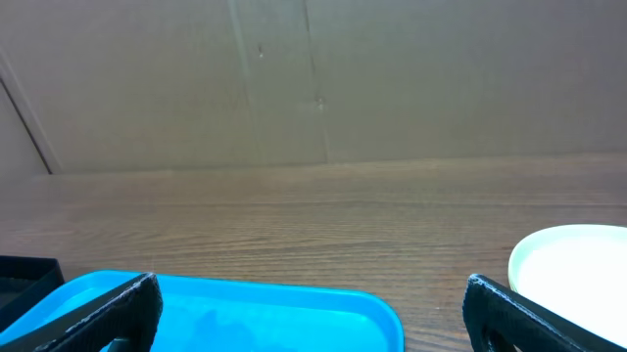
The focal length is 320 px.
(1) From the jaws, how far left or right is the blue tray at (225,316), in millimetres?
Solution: 89 millimetres to the left.
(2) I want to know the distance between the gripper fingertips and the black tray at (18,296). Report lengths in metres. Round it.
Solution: 0.43 metres.
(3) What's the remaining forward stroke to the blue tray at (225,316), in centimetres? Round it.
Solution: 17 centimetres.
